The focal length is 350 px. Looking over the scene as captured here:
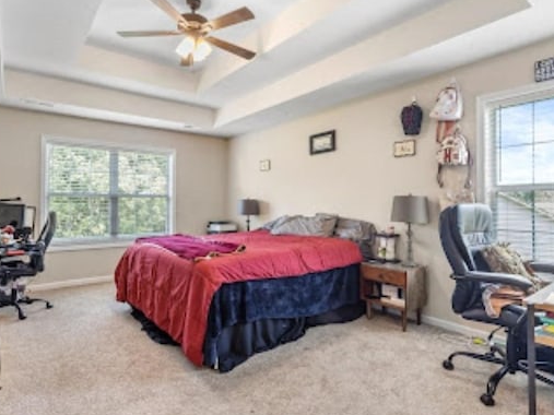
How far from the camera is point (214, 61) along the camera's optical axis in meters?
3.67

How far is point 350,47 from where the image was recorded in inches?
122

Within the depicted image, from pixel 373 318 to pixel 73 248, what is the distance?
3.76 m

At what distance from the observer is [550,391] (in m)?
2.10

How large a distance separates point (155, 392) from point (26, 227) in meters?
2.81

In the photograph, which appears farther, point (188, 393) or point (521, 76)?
point (521, 76)

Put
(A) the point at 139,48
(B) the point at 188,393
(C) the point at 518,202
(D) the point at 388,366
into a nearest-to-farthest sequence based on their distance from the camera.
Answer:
(B) the point at 188,393 → (D) the point at 388,366 → (C) the point at 518,202 → (A) the point at 139,48

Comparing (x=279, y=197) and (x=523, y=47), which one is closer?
(x=523, y=47)

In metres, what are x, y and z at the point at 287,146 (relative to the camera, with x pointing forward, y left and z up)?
(4.72, -0.14, 0.82)

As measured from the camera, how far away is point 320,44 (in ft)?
9.72

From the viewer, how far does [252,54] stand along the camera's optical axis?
2.71 metres

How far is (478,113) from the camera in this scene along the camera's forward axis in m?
2.91

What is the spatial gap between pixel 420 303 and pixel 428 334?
0.30 m

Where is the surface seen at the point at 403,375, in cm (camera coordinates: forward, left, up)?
(226, -81, -107)

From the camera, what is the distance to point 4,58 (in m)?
3.10

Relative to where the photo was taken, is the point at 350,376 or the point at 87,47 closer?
the point at 350,376

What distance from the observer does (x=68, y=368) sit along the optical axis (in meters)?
2.25

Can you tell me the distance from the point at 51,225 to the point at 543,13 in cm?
425

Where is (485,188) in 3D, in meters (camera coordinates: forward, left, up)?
(2.89, -1.68, 0.15)

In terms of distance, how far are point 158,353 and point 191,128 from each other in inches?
132

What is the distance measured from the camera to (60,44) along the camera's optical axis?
8.98ft

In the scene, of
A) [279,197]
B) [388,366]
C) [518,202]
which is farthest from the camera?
[279,197]

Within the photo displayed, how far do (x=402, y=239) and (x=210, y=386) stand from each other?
7.42 ft
